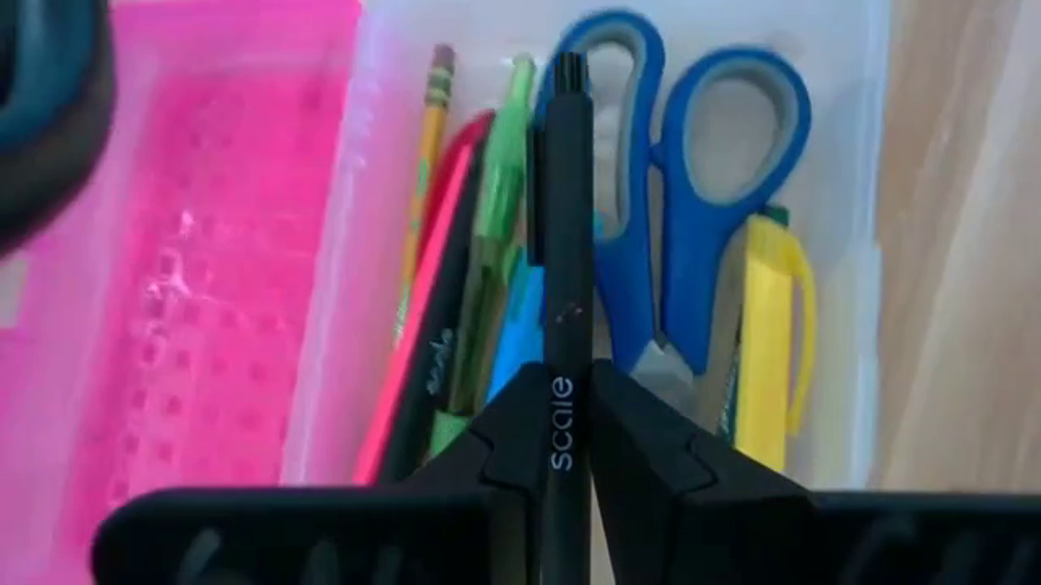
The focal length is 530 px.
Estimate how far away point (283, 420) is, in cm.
17.7
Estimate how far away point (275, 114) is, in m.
0.20
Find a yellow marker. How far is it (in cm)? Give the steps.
Position in the image: (778, 268)
Endpoints: (742, 341), (813, 346)
Span in pixels = √((813 − 742)² + (346 − 341)²) = 71 px
Physical span ≈ 1.6 cm
Distance = focal length × physical span / span in pixels = 530 × 1.6 / 71 = 11.9 cm
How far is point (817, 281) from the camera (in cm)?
14.2
